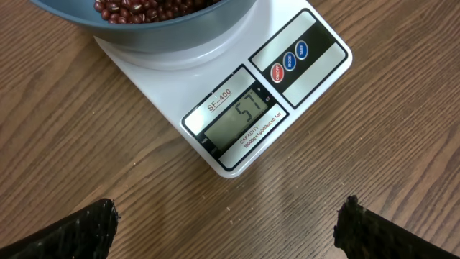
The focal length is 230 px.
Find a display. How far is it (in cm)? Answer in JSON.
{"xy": [249, 106], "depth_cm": 18.4}
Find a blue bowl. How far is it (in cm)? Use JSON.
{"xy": [181, 33], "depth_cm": 12.1}
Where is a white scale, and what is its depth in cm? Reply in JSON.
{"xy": [232, 88], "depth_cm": 18.3}
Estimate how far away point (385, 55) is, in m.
0.211
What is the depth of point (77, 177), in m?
0.194
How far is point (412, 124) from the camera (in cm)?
20.2
